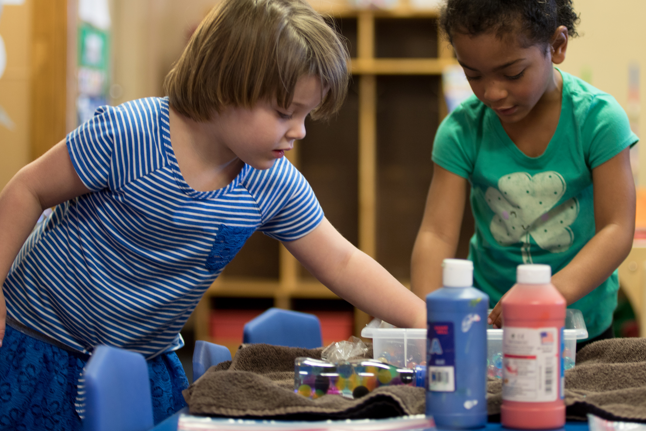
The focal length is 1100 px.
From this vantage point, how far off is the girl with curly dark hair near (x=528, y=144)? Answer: Roughly 1.645 meters.
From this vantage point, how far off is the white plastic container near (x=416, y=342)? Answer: Roughly 1.399 meters.
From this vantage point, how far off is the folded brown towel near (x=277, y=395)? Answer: Roughly 1.239 meters.
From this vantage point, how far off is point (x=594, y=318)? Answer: Roughly 1.656 meters.
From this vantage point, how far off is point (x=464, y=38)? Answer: Roughly 1.547 meters.
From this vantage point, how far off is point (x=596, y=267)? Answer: Roughly 1.524 meters.
